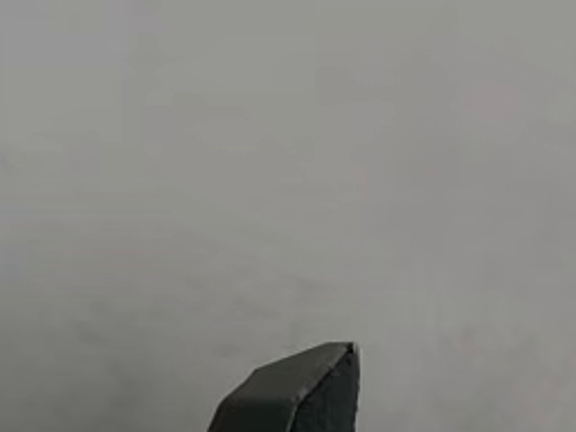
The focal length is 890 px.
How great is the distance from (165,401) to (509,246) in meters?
0.078

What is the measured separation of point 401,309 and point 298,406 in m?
0.098

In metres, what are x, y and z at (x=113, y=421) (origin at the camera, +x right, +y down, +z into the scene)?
(-0.029, 0.035, 0.157)

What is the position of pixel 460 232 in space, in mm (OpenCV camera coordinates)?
(37, 3, 189)

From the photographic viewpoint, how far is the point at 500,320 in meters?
0.177

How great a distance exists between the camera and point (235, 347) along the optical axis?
168mm

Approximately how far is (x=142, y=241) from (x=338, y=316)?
0.040 meters

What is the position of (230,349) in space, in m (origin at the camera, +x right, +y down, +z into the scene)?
(-0.010, 0.025, 0.168)

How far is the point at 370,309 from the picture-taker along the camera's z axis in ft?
0.576

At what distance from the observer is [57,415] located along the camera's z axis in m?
0.157

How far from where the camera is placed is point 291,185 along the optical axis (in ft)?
0.625

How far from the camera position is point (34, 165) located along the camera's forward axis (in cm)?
18.8

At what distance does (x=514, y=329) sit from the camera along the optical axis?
176mm

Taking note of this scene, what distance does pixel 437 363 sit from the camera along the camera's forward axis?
16.9 centimetres

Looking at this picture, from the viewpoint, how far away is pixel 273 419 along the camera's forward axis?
0.078 metres

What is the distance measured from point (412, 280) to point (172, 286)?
47 mm
